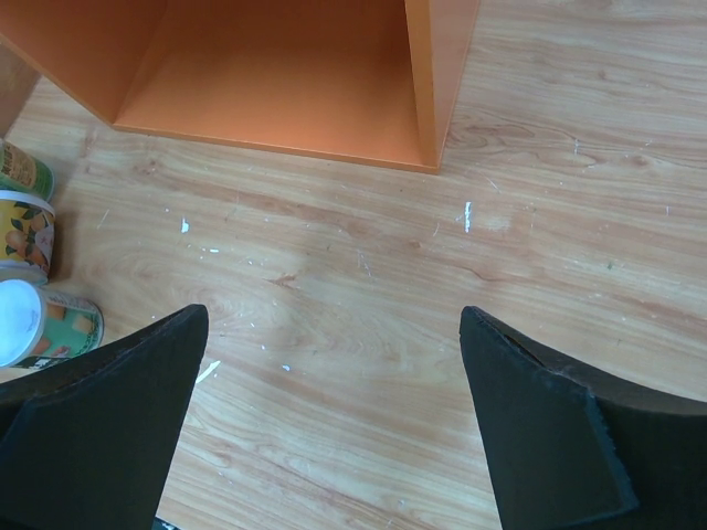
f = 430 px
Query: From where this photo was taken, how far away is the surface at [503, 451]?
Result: About 4.3 in.
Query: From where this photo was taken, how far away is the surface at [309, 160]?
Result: About 15.3 in.
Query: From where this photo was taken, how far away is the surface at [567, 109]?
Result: About 13.8 in.
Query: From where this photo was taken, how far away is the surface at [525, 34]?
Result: About 14.9 in.
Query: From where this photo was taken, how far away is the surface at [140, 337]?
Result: About 4.5 in.
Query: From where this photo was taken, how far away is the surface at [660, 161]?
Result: About 12.7 in.
